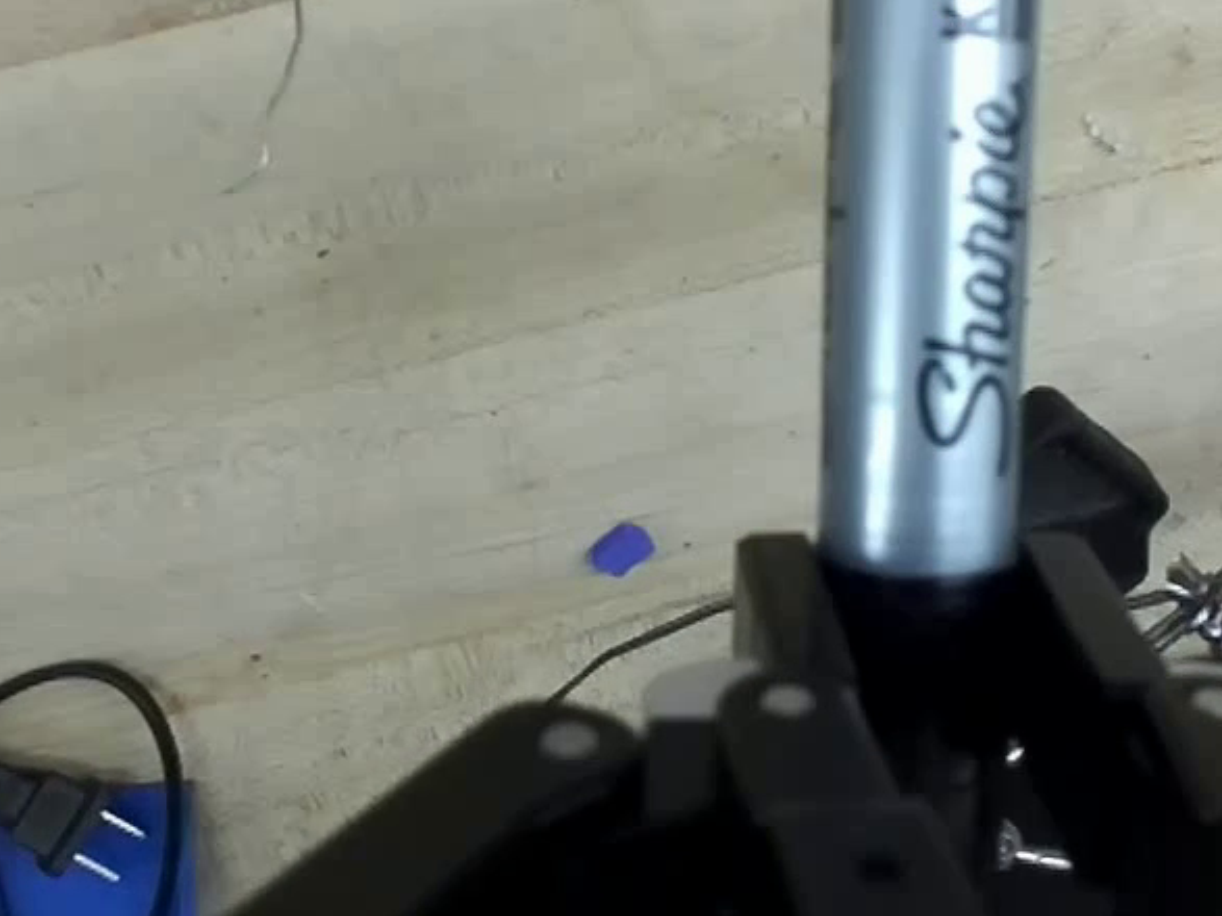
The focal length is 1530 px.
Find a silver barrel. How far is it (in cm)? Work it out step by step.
Location: (906, 354)
Edge pixels: (830, 147), (1032, 155)
Apparent span = √((1032 - 830)² + (155 - 147)²) = 202 px
True span ≈ 2.0 cm
Depth = focal length · true span / apparent span = 1530 · 2.0 / 202 = 15.1 cm
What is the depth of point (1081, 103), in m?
0.354
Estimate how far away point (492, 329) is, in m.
0.362
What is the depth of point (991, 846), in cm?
16.7
